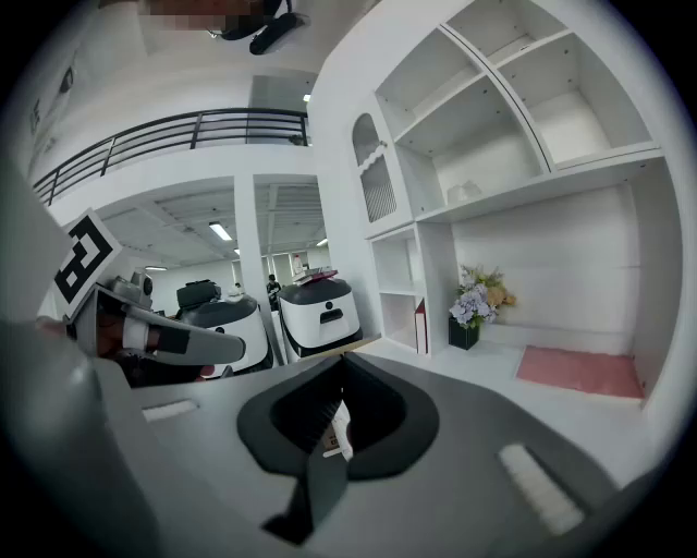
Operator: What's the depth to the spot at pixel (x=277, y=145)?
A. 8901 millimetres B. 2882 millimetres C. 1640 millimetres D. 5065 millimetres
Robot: C
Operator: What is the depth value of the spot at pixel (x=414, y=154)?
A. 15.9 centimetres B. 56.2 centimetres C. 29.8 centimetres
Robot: B
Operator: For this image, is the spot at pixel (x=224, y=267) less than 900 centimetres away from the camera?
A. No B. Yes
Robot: B
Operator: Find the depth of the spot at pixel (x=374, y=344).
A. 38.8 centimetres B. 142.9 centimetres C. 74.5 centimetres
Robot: C
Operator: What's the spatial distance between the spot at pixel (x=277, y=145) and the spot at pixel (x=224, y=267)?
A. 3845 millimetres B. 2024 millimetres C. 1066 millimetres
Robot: A
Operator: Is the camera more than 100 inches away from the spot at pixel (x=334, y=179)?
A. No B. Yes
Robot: A
